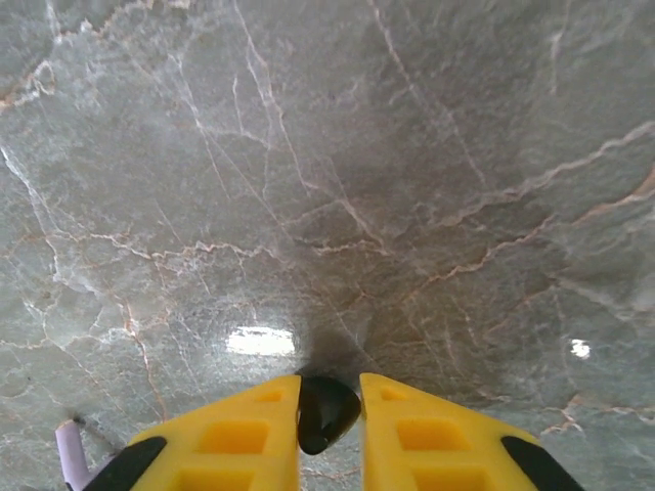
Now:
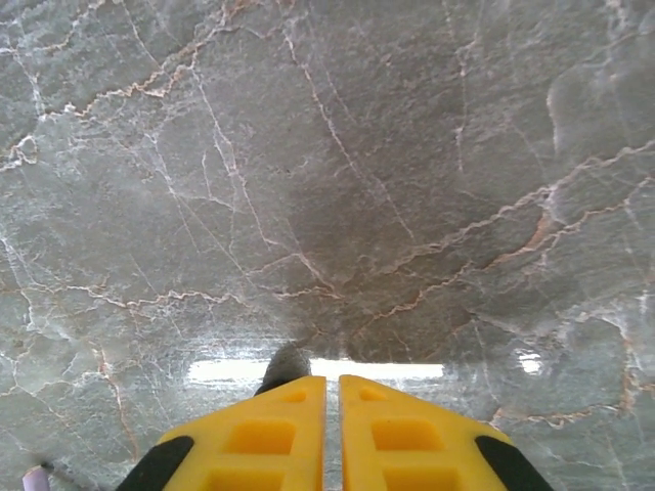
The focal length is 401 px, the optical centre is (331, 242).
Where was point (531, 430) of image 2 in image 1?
[615, 423]
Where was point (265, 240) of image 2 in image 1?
[304, 184]
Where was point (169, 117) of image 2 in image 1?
[195, 33]
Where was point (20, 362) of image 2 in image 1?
[49, 314]
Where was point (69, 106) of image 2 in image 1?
[85, 24]
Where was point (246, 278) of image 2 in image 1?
[281, 229]
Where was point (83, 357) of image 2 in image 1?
[109, 312]
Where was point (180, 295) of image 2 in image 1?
[208, 247]
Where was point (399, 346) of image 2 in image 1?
[458, 314]
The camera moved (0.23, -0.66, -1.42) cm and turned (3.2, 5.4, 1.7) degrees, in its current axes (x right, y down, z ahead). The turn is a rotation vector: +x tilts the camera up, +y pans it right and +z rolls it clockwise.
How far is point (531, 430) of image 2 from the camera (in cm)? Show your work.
In image 1: (615, 423)
Lens distortion: small
With the camera's turn undone = (615, 423) rotated by (-3.2, -5.4, -1.7) degrees = (573, 431)
Shift in x = 573 − 531 = 42 px
Pixels from centre = 573 − 331 = 242 px
Depth = (focal length × move right − pixels from centre × move ahead) ÷ shift = (401 × 0.23 − 242 × (-1.42)) ÷ 42 = (92.23 − (-343.64)) ÷ 42 = 435.87 ÷ 42 = 10.4 cm
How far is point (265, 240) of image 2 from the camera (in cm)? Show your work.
In image 1: (304, 184)
Lens distortion: small
With the camera's turn undone = (304, 184) rotated by (-3.2, -5.4, -1.7) degrees = (265, 208)
Shift in y = 208 − 240 = -32 px
Pixels from centre = 208 − 242 = -34 px
Depth = (focal length × move down − pixels from centre × move ahead) ÷ shift = (401 × (-0.66) − (-34) × (-1.42)) ÷ (-32) = (-264.66 − 48.28) ÷ (-32) = -312.94 ÷ (-32) = 9.8 cm
